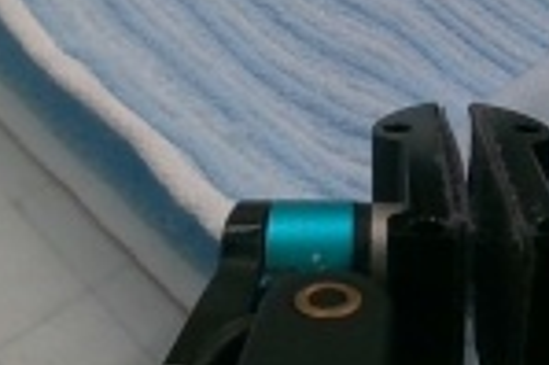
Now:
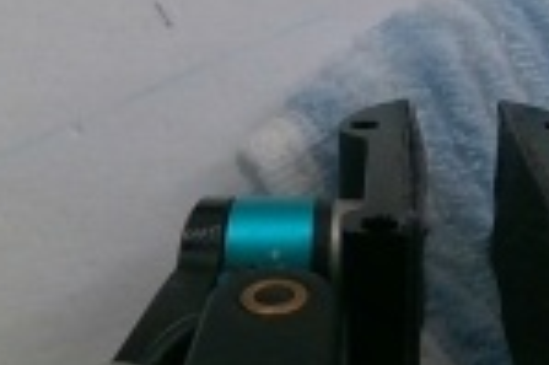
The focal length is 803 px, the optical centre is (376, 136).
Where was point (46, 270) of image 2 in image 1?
out of view
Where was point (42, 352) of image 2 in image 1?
out of view
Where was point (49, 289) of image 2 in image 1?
out of view
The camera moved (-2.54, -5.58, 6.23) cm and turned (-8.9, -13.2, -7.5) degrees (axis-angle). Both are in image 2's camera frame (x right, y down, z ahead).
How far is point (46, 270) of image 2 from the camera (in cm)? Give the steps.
In image 1: out of view, so can't triangulate
Depth by eye ≈ 10.4 cm
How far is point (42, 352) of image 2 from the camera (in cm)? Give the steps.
In image 1: out of view, so can't triangulate
Depth by eye ≈ 9.9 cm
